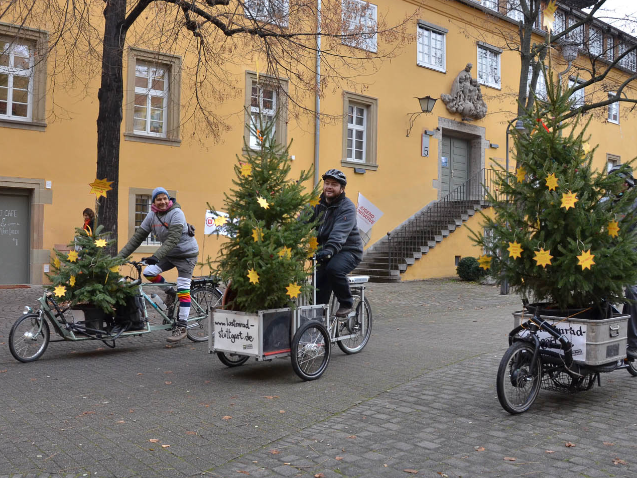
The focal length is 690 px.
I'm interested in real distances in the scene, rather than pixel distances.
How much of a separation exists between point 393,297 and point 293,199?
8707 mm

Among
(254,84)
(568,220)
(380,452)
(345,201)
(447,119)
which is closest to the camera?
(380,452)

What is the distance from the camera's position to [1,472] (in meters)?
3.88

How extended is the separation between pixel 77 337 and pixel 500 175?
4.73 meters

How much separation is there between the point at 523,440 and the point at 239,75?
14825 mm

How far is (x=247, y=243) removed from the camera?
632 cm

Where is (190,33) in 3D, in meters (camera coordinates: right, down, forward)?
(-2.68, -4.30, 14.32)

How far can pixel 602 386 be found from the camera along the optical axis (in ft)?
20.3

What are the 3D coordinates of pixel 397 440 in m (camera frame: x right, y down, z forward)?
(0.53, 1.34, 4.59)

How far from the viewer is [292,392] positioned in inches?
233

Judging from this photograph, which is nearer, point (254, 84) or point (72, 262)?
point (72, 262)

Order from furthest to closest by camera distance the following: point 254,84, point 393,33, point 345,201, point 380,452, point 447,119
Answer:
1. point 447,119
2. point 254,84
3. point 393,33
4. point 345,201
5. point 380,452

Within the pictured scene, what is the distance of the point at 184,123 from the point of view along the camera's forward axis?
16.8 meters

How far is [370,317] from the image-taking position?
7958 mm

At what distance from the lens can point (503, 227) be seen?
5.75m

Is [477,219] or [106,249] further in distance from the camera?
[477,219]

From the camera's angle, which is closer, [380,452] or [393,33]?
[380,452]

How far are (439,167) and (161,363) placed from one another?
17389 mm

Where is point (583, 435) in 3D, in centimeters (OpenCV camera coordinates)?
(179, 133, 470)

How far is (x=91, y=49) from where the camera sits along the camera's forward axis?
1122 cm

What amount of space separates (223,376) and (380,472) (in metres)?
2.88

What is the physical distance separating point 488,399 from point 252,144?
43.3ft

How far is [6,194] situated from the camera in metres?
14.8
